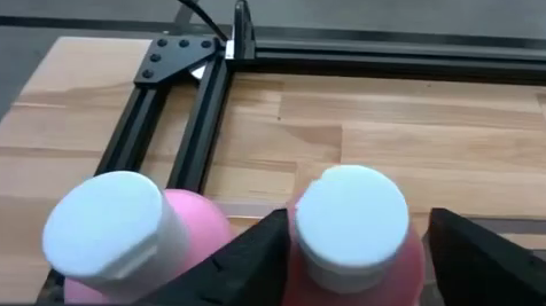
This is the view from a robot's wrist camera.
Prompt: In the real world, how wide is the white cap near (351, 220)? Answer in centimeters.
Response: Approximately 2.5 centimeters

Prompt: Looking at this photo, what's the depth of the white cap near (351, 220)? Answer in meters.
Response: Approximately 0.086 meters

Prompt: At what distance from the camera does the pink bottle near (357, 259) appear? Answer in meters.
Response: Approximately 0.081 meters

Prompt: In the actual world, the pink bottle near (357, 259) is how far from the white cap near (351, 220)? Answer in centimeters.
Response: Approximately 0.9 centimeters

